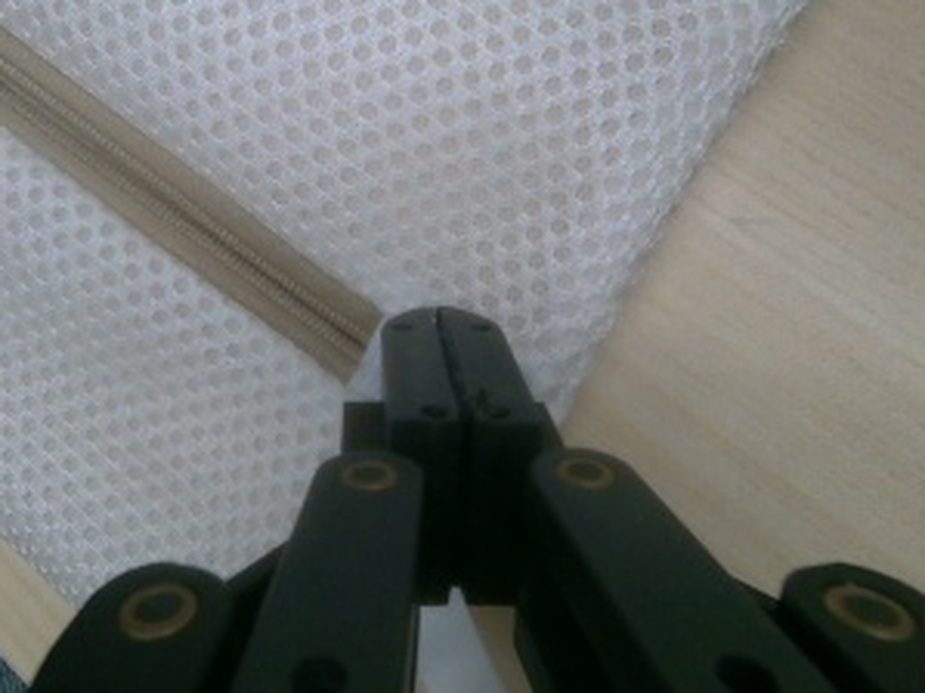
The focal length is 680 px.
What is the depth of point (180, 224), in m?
0.115
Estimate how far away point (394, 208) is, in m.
0.107
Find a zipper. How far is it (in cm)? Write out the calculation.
Position in the image: (122, 165)
Edge pixels: (63, 169), (107, 109)
Size in the image = sqrt((107 - 63)^2 + (169 - 109)^2) = 74 px
Physical size ≈ 1.3 cm
Depth = focal length * physical size / size in the image = 680 * 1.3 / 74 = 11.9 cm
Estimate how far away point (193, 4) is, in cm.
11.4
